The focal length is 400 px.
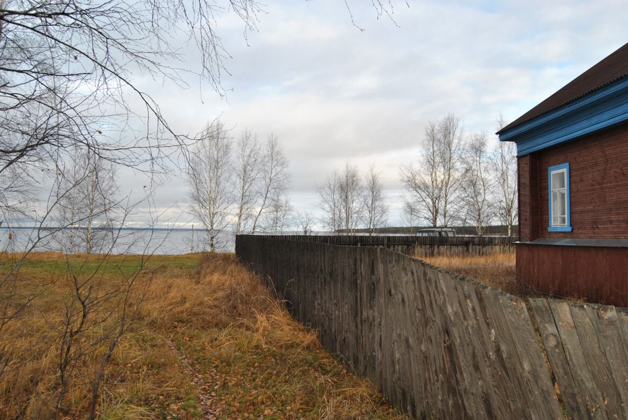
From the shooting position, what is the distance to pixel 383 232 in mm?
45773

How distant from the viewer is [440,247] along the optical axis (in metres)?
18.1

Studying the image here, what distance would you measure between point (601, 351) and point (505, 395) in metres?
0.68

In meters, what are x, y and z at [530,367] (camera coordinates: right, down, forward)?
(1.12, 0.81, 2.03)

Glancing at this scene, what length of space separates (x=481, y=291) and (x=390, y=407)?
190 cm

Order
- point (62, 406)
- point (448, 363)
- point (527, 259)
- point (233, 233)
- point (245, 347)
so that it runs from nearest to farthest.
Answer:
1. point (448, 363)
2. point (62, 406)
3. point (245, 347)
4. point (527, 259)
5. point (233, 233)

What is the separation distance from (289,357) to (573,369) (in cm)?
371

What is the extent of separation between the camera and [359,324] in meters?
4.44

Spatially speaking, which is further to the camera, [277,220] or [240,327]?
[277,220]

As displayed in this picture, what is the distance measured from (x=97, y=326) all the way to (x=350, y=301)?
11.3ft

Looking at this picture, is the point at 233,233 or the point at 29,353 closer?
the point at 29,353

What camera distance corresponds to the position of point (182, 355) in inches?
201

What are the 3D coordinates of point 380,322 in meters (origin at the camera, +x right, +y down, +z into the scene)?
(0.66, 1.11, 3.90)

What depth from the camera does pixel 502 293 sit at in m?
2.22

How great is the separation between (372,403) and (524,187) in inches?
361

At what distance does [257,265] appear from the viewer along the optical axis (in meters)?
11.3

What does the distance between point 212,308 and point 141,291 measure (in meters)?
1.53

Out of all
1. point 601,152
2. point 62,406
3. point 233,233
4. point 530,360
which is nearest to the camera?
point 530,360

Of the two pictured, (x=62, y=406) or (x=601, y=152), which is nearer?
(x=62, y=406)

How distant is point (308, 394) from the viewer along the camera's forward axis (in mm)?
3933

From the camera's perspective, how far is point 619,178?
26.3ft

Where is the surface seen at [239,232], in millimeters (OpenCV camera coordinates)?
(-4989, 1534, 26787)

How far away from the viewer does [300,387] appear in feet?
13.2
